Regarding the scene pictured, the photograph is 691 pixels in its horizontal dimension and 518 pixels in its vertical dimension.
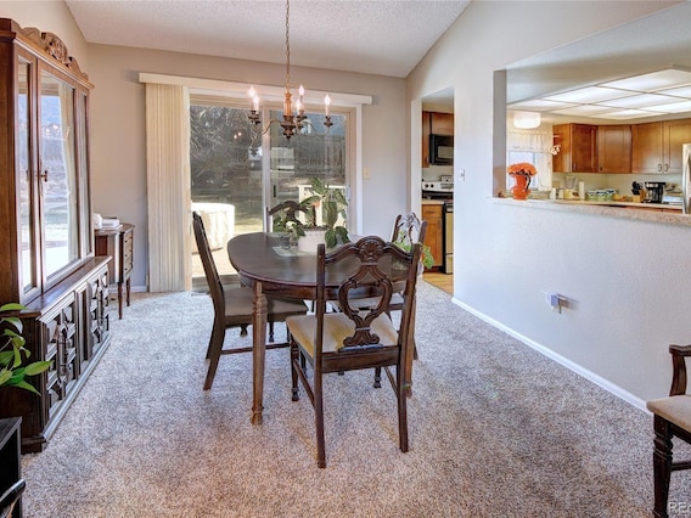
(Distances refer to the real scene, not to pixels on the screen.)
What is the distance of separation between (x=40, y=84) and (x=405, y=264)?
6.25 ft

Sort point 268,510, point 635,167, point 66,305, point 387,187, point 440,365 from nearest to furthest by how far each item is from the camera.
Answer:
point 268,510 → point 66,305 → point 440,365 → point 387,187 → point 635,167

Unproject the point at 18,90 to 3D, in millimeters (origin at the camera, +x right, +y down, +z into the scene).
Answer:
(-1348, -697, 2033)

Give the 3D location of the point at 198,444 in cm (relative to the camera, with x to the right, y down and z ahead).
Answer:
(-64, 81, 212)

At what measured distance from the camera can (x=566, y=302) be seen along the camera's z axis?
3.01 meters

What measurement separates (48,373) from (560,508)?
2.13 m

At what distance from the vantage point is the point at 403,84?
5625mm

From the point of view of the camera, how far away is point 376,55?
507cm

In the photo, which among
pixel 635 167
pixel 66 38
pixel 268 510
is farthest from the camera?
pixel 635 167

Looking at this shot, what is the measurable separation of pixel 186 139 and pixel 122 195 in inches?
32.9

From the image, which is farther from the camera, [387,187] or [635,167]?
[635,167]

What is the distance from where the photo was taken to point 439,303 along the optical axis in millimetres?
4603

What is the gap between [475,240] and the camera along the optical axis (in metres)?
4.20

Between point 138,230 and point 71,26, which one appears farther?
point 138,230

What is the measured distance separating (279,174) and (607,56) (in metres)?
3.30

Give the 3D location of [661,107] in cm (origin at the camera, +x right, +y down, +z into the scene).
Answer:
(387, -186, 582)

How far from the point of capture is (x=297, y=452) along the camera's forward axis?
2.04 meters

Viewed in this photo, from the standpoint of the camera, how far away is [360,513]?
5.43 ft

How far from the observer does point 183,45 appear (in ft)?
15.4

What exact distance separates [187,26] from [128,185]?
161cm

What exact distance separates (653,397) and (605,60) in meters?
2.87

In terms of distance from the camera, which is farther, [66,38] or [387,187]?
[387,187]

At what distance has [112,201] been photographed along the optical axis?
481cm
